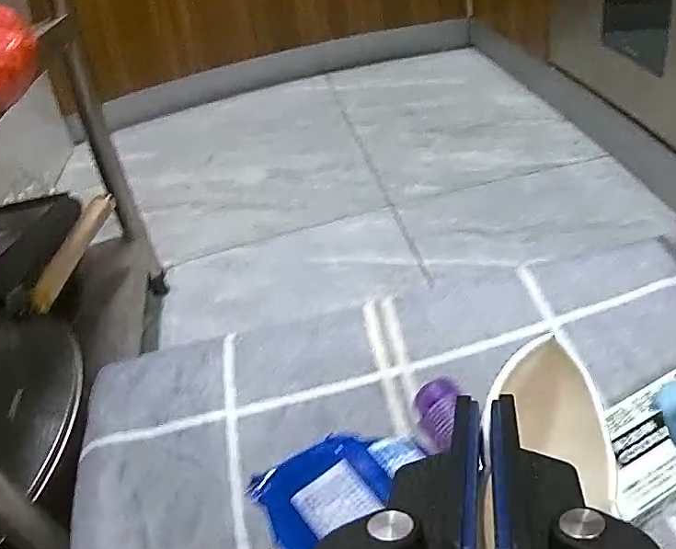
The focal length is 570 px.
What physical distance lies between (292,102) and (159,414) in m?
1.16

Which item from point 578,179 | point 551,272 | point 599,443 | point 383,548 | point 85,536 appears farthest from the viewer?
point 578,179

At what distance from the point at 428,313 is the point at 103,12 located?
4.448 ft

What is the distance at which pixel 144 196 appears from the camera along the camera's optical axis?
1.19 metres

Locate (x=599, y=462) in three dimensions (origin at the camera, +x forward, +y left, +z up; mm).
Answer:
(143, -73, -55)

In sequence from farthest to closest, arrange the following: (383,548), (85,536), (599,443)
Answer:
(85,536) → (599,443) → (383,548)

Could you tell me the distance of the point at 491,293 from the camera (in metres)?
0.44

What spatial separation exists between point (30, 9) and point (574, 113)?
142.6 cm

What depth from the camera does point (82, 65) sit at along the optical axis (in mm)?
672

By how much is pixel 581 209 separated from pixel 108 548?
2.783 feet

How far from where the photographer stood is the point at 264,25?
56.66 inches

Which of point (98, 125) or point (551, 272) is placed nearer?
point (551, 272)

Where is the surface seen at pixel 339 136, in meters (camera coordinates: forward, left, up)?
(1.231, 0.003, 0.303)

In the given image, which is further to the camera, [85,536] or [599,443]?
[85,536]

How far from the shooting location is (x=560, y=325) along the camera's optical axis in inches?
15.72

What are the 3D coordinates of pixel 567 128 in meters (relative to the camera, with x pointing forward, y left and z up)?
(1.108, -0.480, 0.318)

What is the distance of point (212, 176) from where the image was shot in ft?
3.92

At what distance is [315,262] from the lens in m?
0.90

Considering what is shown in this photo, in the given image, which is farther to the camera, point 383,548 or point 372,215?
point 372,215

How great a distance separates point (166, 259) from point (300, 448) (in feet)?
2.28

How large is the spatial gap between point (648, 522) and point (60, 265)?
2.132ft

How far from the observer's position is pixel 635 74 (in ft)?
2.71

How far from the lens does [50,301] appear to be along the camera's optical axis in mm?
606
